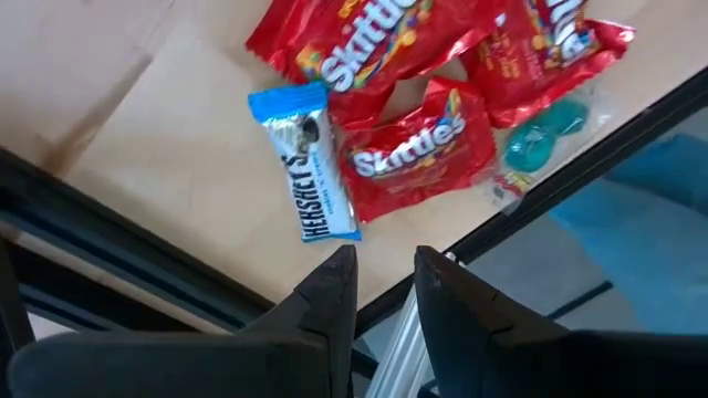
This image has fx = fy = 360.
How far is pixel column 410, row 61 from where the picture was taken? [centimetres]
15.0 cm
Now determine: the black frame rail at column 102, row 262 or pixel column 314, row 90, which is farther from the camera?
the black frame rail at column 102, row 262
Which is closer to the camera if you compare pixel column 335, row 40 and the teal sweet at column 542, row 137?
pixel column 335, row 40
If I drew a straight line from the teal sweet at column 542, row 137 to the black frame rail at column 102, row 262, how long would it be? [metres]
0.237 m
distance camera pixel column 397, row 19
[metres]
0.141 m
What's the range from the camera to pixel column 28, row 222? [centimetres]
16.8 cm
